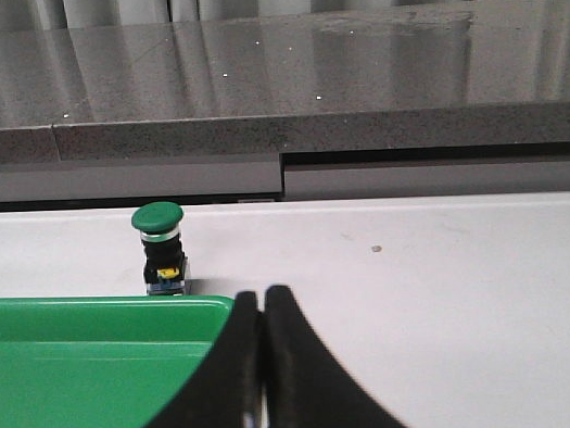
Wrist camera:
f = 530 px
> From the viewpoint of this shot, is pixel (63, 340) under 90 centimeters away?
yes
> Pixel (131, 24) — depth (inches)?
43.9 inches
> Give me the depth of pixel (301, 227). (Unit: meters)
0.512 meters
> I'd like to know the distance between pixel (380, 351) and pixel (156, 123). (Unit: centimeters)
29.7 centimeters
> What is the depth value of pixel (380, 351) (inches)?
14.5 inches
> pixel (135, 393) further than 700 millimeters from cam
no
